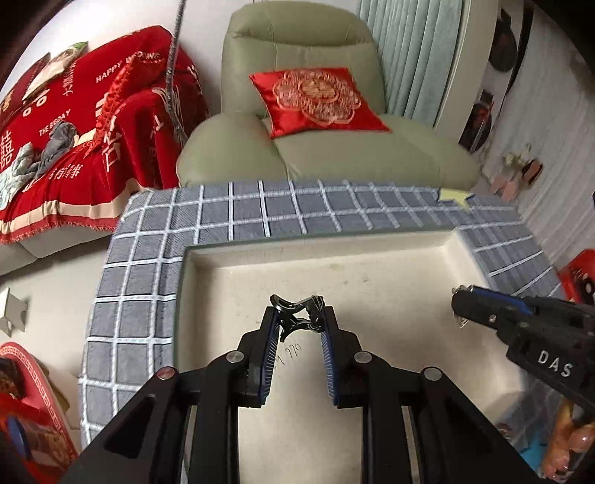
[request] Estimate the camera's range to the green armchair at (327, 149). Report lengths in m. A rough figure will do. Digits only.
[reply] 0.57
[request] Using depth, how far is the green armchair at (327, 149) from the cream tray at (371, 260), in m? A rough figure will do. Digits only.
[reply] 0.45
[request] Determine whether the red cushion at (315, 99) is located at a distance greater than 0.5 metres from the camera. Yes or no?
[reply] Yes
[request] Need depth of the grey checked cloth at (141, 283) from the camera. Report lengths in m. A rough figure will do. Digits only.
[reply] 0.19
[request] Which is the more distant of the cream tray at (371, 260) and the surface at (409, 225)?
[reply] surface at (409, 225)
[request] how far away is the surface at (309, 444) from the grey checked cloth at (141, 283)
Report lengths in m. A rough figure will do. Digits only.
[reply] 0.20
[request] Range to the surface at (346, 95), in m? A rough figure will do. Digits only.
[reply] 0.66
